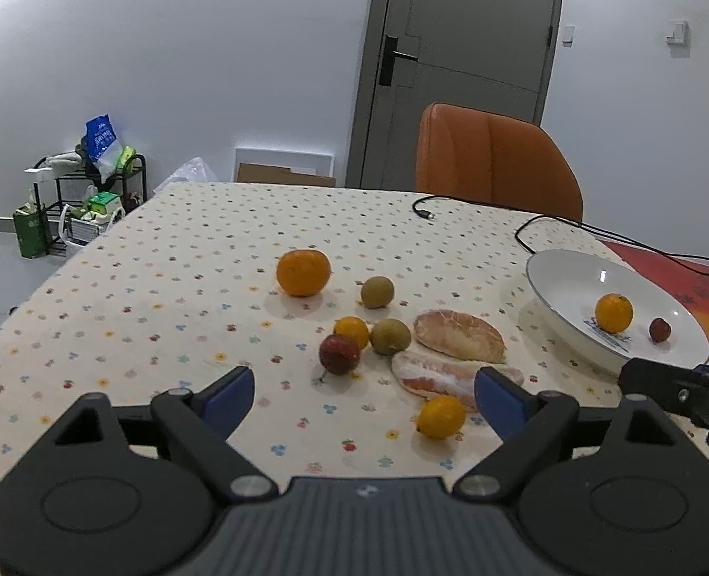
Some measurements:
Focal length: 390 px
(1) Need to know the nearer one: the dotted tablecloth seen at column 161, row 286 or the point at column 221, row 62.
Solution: dotted tablecloth seen at column 161, row 286
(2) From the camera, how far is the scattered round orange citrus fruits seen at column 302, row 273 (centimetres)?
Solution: 30.3
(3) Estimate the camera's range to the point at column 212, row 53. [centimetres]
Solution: 144.3
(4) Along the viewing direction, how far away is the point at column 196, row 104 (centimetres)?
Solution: 155.8
